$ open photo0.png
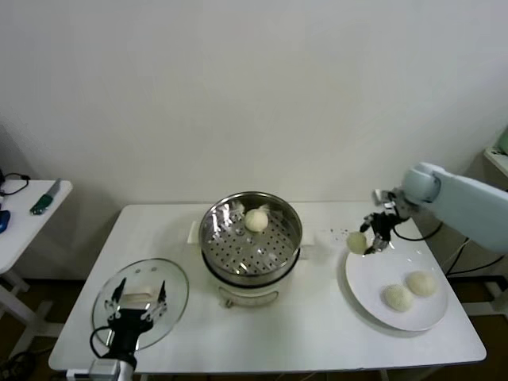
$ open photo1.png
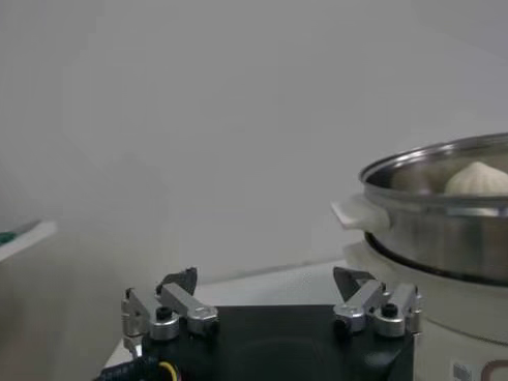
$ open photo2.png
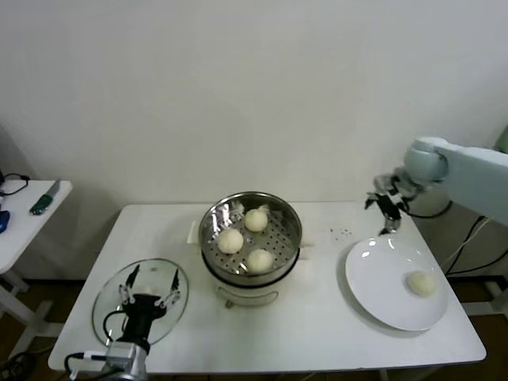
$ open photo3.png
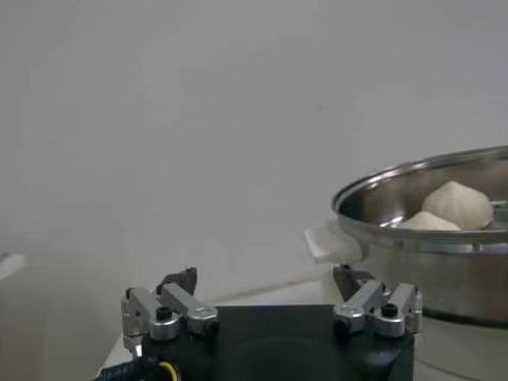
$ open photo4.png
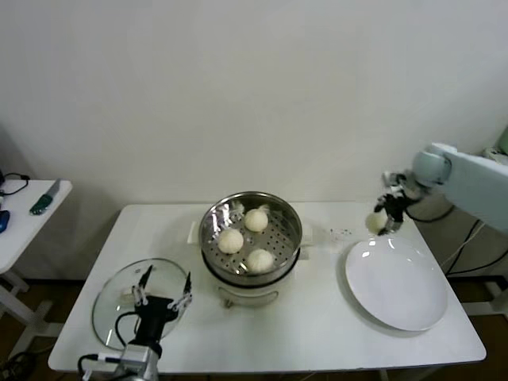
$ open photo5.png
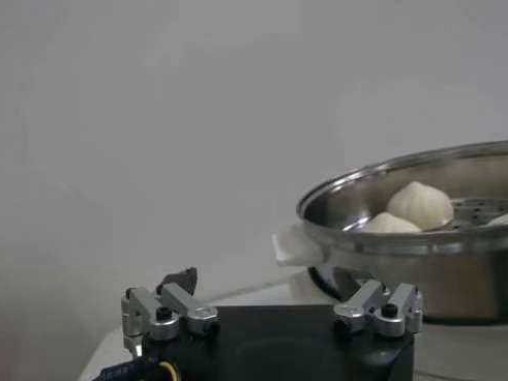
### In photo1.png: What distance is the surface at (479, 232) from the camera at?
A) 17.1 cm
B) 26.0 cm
B)

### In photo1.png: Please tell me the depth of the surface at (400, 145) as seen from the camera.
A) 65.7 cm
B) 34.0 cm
A)

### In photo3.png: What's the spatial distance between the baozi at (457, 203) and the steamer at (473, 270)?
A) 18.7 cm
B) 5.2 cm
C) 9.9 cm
A)

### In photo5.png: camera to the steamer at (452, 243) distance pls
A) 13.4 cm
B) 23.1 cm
B)

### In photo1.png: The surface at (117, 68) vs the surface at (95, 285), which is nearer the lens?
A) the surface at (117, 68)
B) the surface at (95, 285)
A)

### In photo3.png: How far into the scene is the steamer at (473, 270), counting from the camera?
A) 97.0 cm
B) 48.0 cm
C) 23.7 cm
C)

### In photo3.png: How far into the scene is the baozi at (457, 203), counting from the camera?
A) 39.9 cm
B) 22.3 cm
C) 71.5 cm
A)

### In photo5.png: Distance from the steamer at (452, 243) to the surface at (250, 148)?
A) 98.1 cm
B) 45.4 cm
B)

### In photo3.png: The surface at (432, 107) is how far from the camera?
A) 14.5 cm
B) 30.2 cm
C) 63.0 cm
C)

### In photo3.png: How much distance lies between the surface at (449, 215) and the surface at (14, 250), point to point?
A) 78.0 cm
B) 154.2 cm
A)

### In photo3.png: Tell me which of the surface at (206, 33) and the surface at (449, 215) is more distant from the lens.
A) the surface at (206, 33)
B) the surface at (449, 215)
A)

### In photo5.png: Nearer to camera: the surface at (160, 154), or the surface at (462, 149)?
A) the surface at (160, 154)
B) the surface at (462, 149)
B)

